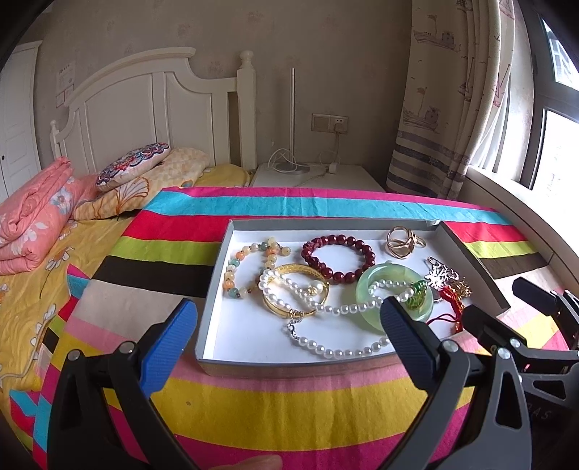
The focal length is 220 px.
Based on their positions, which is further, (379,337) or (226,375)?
(379,337)

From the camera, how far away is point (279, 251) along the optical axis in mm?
255

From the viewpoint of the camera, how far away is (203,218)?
320 millimetres

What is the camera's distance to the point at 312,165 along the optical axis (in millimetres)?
1005

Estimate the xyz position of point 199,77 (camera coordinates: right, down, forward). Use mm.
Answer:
(-421, -757, 792)

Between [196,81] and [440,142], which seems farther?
[196,81]

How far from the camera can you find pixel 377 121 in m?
0.926

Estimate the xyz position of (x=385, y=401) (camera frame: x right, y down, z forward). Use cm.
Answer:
(7.1, 11.9, 11.8)

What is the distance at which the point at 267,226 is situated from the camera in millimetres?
262

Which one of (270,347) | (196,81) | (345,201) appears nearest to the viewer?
(270,347)

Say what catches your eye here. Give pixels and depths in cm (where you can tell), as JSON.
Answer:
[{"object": "folded pink quilt", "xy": [29, 219]}, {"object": "striped cloth", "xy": [289, 397], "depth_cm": 12.6}, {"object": "white nightstand", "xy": [318, 177], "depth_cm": 87.2}, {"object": "shallow grey tray", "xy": [214, 289], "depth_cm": 17.3}, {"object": "pearl necklace", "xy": [336, 308]}, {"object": "pastel bead bracelet", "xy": [235, 267]}]

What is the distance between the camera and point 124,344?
0.062 m

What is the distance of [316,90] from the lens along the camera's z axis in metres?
0.857

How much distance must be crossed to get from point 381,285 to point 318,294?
2.60 inches

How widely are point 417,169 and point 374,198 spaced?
49.5 centimetres

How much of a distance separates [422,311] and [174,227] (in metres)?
0.325

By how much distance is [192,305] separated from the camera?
10.4 cm

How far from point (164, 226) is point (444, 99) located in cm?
93.0
